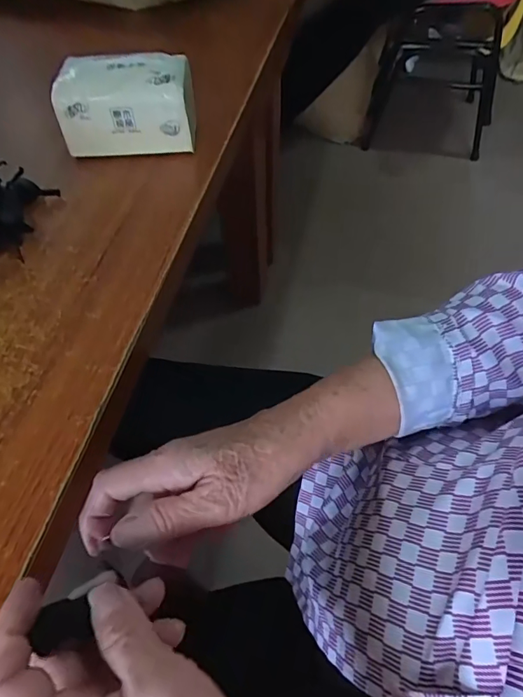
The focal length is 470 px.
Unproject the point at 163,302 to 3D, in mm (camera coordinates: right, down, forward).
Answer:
(-253, -119, 1204)

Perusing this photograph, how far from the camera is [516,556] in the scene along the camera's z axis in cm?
20.9

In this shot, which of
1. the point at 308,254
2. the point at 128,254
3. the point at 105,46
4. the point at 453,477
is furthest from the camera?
the point at 308,254

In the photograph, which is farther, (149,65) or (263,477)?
(149,65)

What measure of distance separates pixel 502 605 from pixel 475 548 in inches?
1.23

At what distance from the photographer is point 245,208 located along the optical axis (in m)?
1.06

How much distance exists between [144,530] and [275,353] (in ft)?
3.81

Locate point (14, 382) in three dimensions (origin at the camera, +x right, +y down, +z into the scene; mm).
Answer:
(-185, 25, 349)

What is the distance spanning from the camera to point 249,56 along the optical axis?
67.0 centimetres

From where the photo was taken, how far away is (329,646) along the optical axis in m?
0.29

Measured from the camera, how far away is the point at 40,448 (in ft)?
1.05

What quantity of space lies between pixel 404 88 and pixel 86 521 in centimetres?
139.5

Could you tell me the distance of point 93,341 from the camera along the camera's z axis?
14.66 inches

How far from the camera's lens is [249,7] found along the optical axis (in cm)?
73.0

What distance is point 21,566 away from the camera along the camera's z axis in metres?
0.27

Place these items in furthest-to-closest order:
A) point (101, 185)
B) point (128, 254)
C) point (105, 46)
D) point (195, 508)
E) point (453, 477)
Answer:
point (105, 46)
point (101, 185)
point (128, 254)
point (453, 477)
point (195, 508)

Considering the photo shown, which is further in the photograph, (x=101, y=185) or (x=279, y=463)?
(x=101, y=185)

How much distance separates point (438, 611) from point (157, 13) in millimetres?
852

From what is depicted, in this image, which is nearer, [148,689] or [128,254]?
[148,689]

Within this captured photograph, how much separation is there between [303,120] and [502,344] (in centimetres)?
141.2

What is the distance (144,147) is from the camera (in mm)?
502

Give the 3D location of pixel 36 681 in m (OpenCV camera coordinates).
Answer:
(-0.093, 0.138, 0.194)

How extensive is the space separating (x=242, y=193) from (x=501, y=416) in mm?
821
